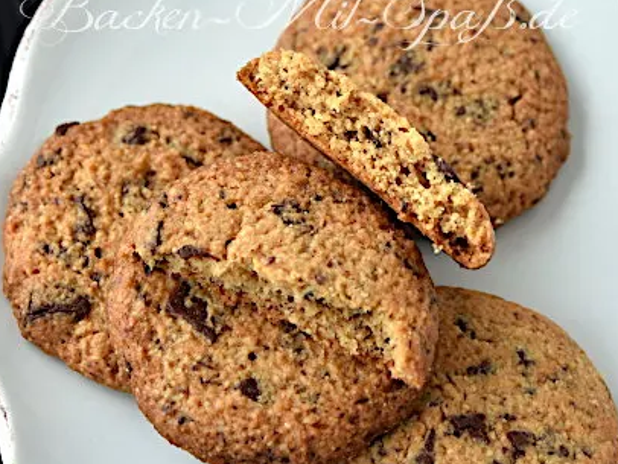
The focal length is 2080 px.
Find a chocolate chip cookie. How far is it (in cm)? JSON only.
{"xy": [242, 375], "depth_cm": 48.4}
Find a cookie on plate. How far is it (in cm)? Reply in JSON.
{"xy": [483, 461], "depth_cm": 48.7}
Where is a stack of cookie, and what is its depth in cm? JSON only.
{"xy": [343, 280], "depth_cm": 48.3}
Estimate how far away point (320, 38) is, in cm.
53.8
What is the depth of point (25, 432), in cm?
50.7
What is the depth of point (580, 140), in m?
0.548
